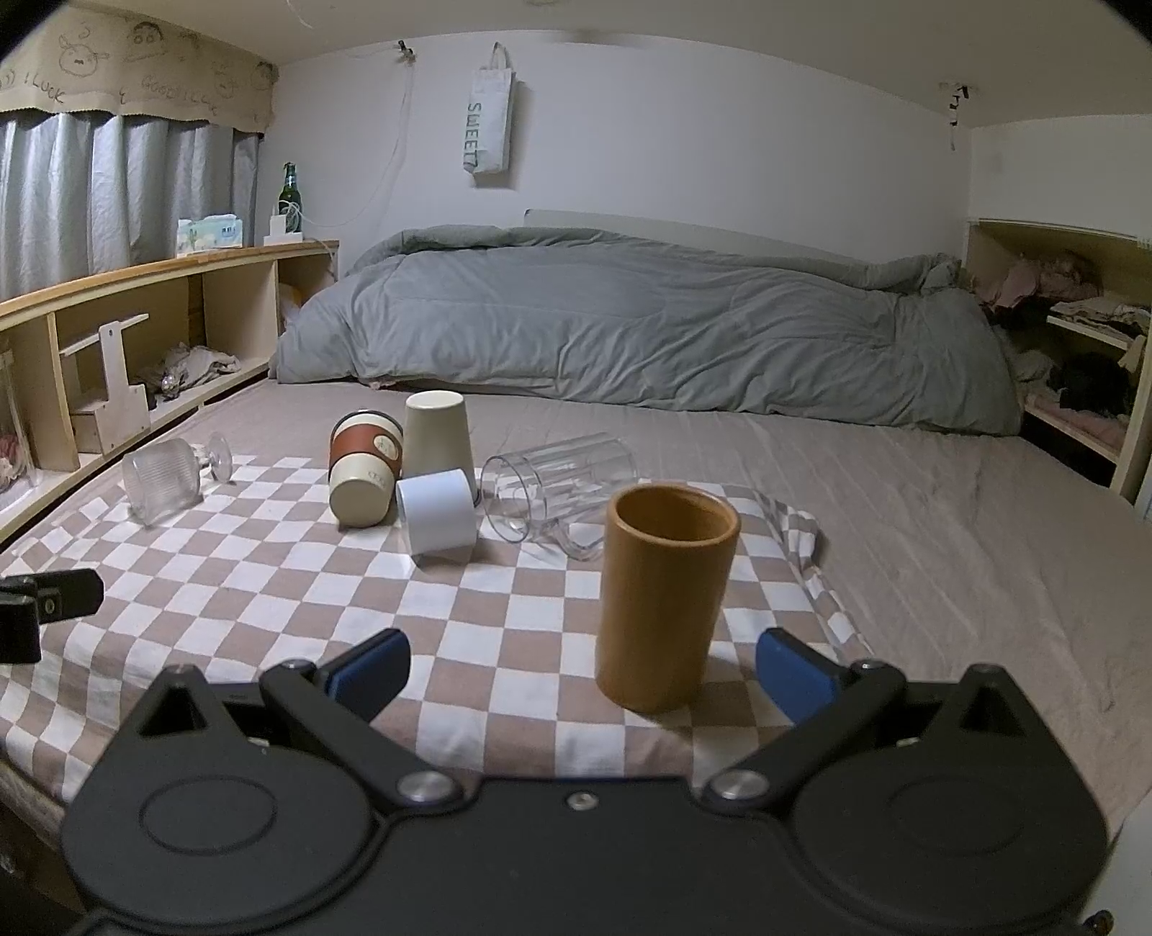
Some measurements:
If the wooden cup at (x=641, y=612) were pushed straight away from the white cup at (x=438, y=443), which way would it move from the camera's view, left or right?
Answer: right
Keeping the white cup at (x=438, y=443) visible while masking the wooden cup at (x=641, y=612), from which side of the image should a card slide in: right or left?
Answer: right
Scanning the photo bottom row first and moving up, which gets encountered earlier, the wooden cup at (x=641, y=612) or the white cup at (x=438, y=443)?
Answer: the wooden cup
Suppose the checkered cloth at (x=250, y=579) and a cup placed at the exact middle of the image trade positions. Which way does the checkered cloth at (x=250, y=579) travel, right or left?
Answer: right
